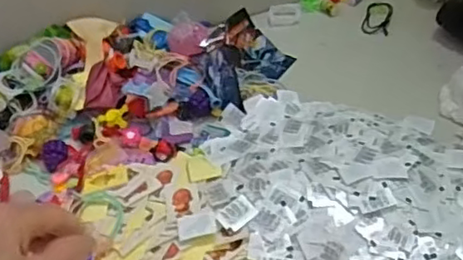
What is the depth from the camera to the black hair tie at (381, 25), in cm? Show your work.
Opposite edges: (385, 2), (385, 36)
True size parallel to the image plane ≈ 4.4 cm
Size in the image = 36 - 2 = 34 px
Focal length ≈ 580 px
Distance from the camera = focal length × true size / size in the image = 580 × 4.4 / 34 = 75.1 cm
